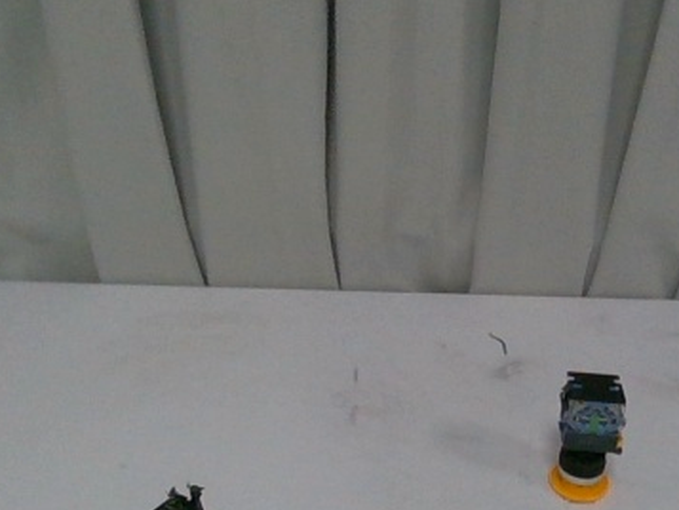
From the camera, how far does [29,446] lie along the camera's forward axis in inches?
20.70

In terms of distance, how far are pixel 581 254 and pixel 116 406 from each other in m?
0.402

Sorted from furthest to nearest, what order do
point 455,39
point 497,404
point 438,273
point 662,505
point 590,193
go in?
1. point 438,273
2. point 590,193
3. point 455,39
4. point 497,404
5. point 662,505

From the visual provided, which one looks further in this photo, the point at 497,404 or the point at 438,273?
the point at 438,273

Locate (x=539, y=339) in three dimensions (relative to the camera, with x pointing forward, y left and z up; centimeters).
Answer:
(62.1, -16.8, -7.1)

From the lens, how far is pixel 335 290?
0.707 meters

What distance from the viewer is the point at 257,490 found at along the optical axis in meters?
0.472

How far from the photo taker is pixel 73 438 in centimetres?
53.0

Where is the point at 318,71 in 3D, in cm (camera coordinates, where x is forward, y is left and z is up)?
(60.1, 1.4, 13.8)

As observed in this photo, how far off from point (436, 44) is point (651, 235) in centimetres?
24.9

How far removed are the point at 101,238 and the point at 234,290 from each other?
12.1 centimetres

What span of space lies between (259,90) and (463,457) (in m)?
0.320

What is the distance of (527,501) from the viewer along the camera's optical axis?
0.450 m

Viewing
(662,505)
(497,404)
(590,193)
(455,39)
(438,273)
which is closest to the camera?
(662,505)

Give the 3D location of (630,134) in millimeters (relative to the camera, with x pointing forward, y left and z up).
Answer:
(602, -235, 98)

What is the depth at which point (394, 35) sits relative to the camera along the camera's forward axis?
22.92 inches

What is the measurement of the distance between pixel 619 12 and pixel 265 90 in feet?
0.889

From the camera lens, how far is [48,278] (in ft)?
2.443

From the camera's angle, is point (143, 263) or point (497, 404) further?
point (143, 263)

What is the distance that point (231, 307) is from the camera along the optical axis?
685 millimetres

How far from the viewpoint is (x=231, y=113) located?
0.625 meters

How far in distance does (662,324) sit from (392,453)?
0.967 feet

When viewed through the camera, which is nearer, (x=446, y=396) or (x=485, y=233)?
(x=446, y=396)
